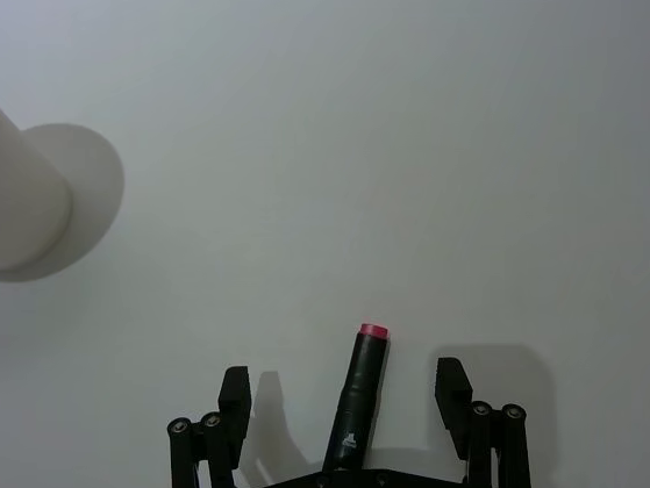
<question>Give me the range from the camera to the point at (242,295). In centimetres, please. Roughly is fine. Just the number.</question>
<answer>22</answer>
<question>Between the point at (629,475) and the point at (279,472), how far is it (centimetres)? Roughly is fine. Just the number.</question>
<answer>14</answer>
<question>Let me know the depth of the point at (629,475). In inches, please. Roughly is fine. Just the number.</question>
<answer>7</answer>
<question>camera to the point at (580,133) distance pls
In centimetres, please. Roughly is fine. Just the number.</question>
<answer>24</answer>
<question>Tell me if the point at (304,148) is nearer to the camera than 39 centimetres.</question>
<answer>Yes</answer>
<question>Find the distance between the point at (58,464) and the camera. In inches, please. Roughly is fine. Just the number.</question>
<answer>8</answer>
